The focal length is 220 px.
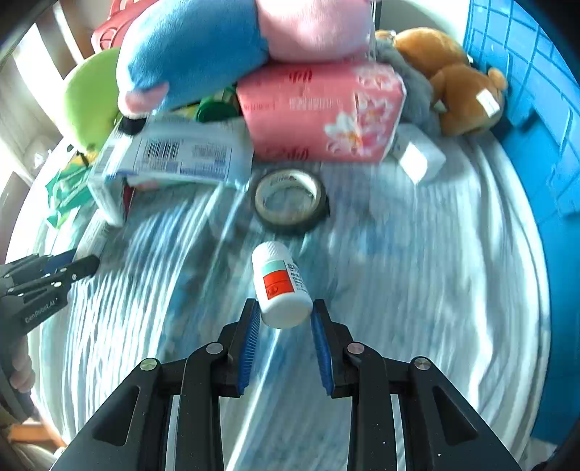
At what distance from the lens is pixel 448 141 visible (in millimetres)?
184

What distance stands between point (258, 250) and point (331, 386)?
8.9 cm

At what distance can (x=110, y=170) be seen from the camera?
0.420 feet

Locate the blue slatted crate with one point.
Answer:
(537, 109)

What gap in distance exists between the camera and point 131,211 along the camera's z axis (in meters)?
0.188

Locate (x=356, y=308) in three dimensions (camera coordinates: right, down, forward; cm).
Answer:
(4.6, 4.0, 13.7)

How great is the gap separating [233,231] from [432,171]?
0.178 meters

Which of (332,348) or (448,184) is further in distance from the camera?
(448,184)

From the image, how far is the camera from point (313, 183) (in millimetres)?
160

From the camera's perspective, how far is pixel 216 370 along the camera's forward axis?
0.068 m

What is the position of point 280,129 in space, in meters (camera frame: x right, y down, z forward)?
(-0.004, -0.087, 0.149)

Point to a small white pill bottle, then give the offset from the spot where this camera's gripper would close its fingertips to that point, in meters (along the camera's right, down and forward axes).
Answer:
(279, 283), offset (-0.004, -0.019, -0.019)

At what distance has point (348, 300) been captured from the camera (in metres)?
0.139

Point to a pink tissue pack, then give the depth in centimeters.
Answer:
(319,112), 13.2 centimeters

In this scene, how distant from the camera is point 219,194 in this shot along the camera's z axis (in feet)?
0.594

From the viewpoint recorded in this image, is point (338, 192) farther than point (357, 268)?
Yes

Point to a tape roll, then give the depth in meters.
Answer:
[290, 199], 0.172 meters

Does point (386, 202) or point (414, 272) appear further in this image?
point (386, 202)

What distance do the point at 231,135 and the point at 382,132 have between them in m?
0.116

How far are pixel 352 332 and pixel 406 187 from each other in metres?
0.130

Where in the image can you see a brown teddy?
(457,80)

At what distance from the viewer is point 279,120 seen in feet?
0.460
